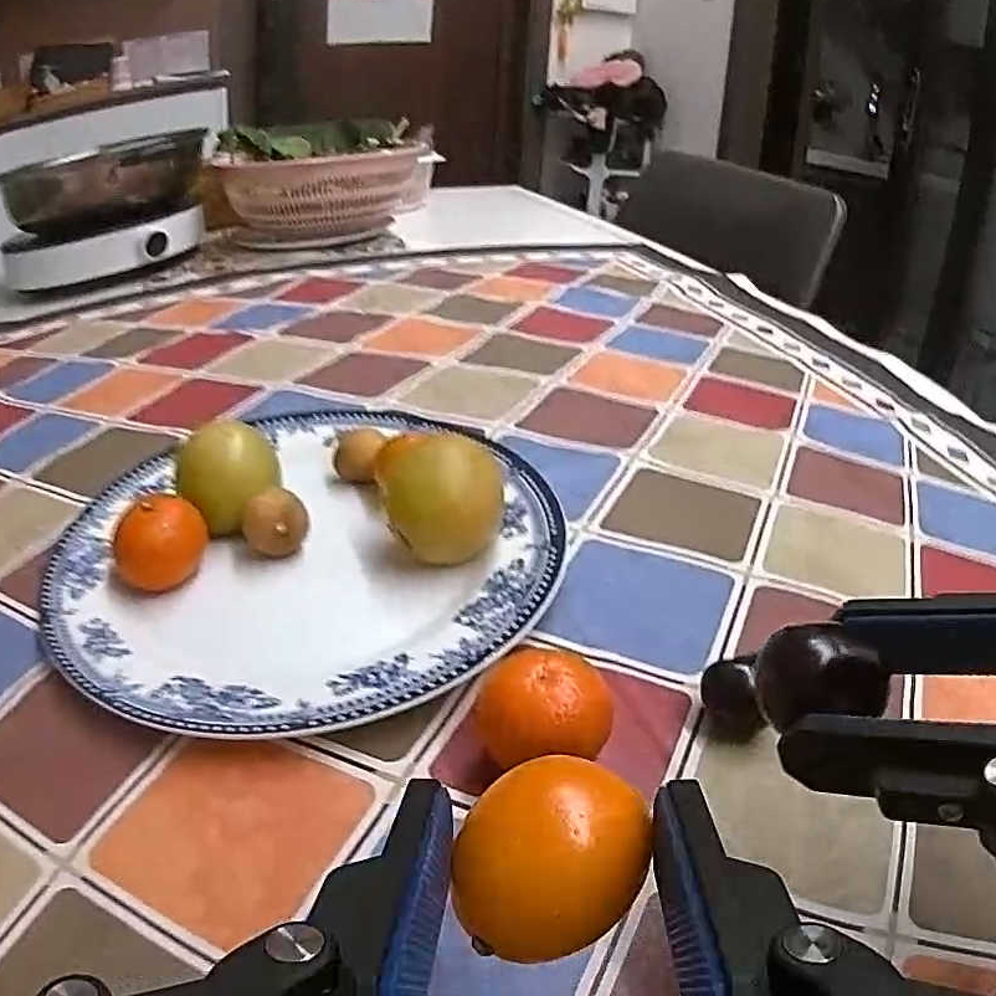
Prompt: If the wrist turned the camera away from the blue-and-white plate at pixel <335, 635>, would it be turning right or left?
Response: Right

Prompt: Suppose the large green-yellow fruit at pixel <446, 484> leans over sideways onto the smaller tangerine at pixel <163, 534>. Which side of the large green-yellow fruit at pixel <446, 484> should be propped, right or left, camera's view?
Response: Left

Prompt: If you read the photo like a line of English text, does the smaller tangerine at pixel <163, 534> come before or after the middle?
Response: Before

